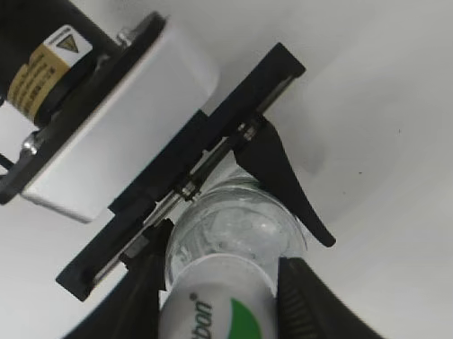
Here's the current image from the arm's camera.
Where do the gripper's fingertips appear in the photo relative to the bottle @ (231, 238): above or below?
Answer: Below.
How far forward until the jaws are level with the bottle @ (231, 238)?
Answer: About 3.9 centimetres.
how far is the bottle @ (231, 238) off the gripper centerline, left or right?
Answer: Right: 0.5 centimetres.
